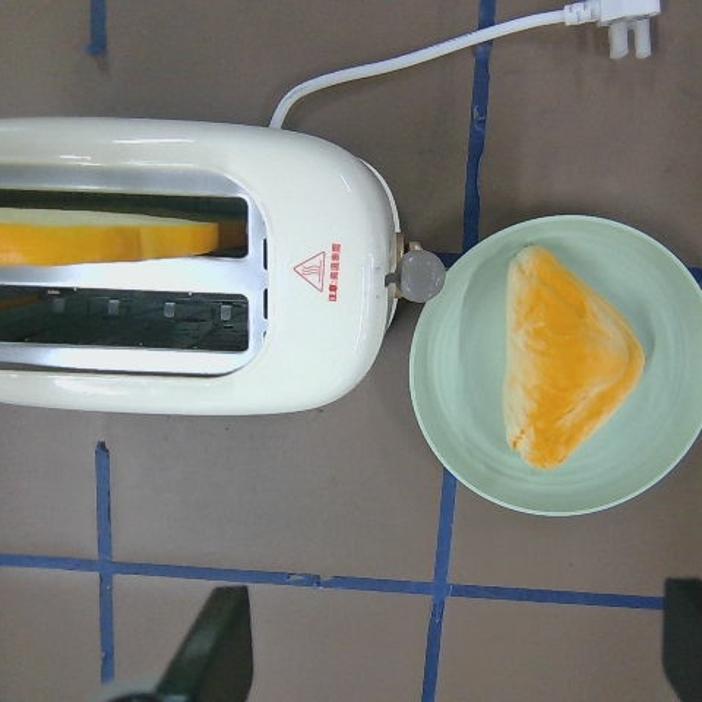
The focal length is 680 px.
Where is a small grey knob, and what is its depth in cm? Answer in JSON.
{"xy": [421, 272], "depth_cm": 31.5}
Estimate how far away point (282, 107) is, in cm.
42.2
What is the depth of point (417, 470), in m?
0.475
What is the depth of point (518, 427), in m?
0.430
